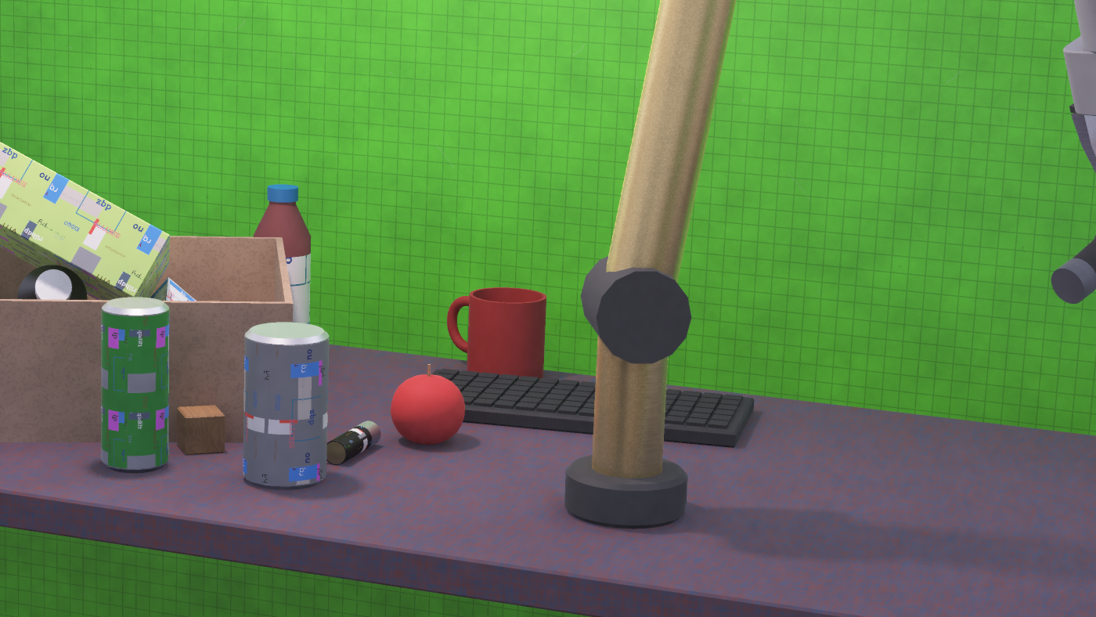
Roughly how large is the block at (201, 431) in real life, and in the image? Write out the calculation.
Real span ~ 3.9 cm
Edge pixels: (201, 405), (201, 453)
Apparent span = 453 - 405 = 48 px
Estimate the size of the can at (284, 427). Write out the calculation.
Real span ~ 13.1 cm
Edge pixels: (283, 489), (287, 323)
Apparent span = sqrt((287 - 283)**2 + (489 - 323)**2) = 166 px
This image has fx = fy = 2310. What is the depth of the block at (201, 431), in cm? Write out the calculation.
Distance = focal length * real span / apparent span = 2310 * 3.9 / 48 = 187.7 cm
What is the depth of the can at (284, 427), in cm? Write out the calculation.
Distance = focal length * real span / apparent span = 2310 * 13.1 / 166 = 182.3 cm
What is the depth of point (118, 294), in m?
1.977
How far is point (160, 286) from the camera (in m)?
2.113
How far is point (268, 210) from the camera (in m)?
2.254
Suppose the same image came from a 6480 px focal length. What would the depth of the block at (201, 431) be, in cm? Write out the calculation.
Distance = focal length * real span / apparent span = 6480 * 3.9 / 48 = 526.5 cm
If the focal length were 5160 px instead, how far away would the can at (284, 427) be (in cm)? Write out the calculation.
Distance = focal length * real span / apparent span = 5160 * 13.1 / 166 = 407.2 cm
